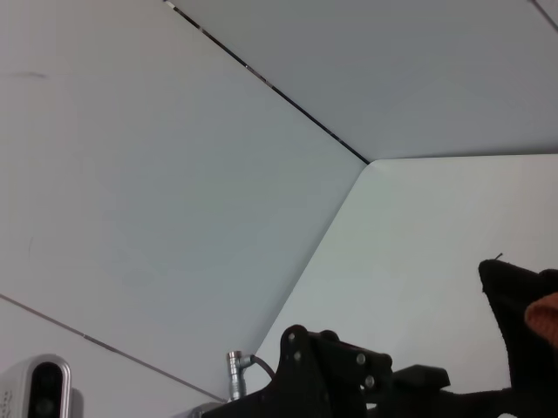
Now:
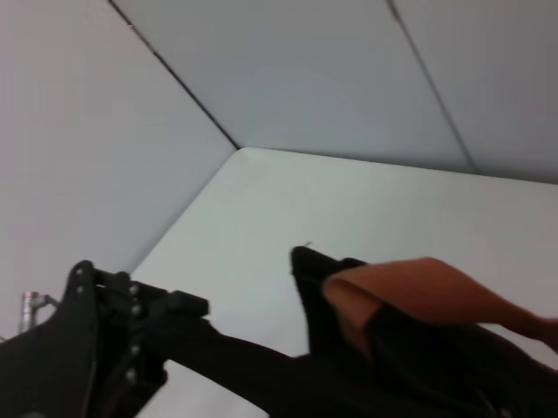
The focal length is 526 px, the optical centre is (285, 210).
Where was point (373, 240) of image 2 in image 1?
[542, 243]
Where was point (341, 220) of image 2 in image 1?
[498, 224]
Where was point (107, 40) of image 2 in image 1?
[228, 85]
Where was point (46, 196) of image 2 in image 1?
[196, 242]
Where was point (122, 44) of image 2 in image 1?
[241, 86]
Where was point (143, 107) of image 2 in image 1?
[269, 141]
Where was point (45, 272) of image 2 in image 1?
[206, 313]
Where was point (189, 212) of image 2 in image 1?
[329, 236]
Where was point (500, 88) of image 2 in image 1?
out of view
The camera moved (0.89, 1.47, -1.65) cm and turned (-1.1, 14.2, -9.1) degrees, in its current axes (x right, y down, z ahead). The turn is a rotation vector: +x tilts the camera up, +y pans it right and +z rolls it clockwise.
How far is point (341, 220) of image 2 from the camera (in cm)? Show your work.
Same point in image 1: (498, 224)
Lens distortion: small
Without the rotation = (498, 224) rotated by (1.1, -14.2, 9.1) degrees = (354, 235)
Disparity in y = 235 - 220 = 15 px
Pixels from centre = 235 - 210 = 25 px
Depth = (focal length × move down - pixels from centre × move ahead) / disparity = (526 × 1.47 - 25 × (-1.65)) / 15 = (773.22 - (-41.25)) / 15 = 814.47 / 15 = 54.3 cm
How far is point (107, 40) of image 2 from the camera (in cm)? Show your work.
Same point in image 1: (228, 85)
Lens distortion: small
Without the rotation = (228, 85) rotated by (1.1, -14.2, 9.1) degrees = (113, 48)
Disparity in y = 48 - 40 = 8 px, too small to triangulate
Estimated depth ≈ 67.1 cm
